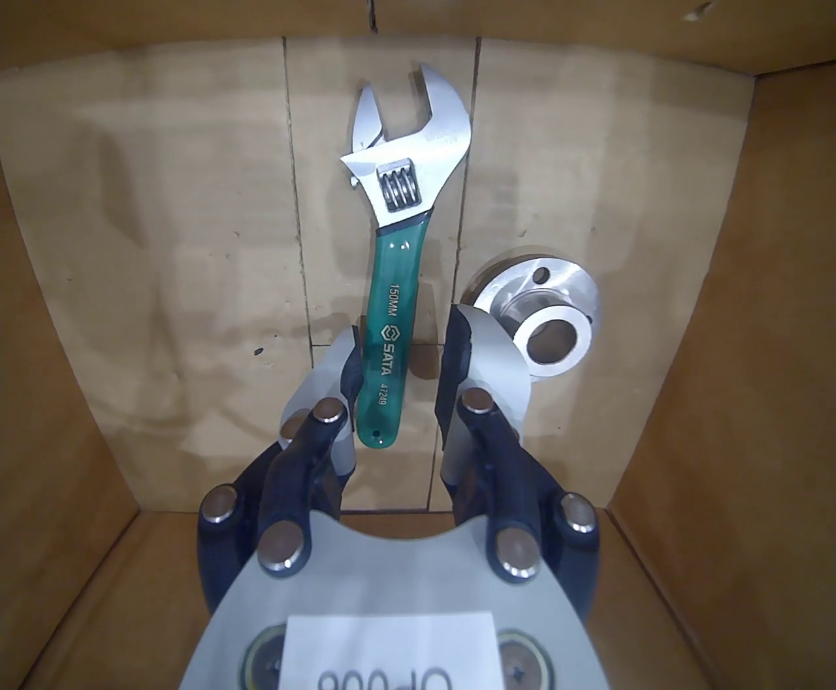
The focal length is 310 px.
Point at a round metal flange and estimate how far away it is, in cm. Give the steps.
Location: (544, 300)
Endpoints: (503, 261), (585, 354)
Size in pixels = √((585 − 503)² + (354 − 261)²) = 124 px
True size ≈ 5.0 cm
Distance from the camera = focal length × true size / size in pixels = 310 × 5.0 / 124 = 12.5 cm
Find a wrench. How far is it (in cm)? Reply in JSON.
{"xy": [401, 176], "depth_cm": 10.7}
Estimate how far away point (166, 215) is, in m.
0.11
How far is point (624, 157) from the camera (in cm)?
11.0
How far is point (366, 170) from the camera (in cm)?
10.5
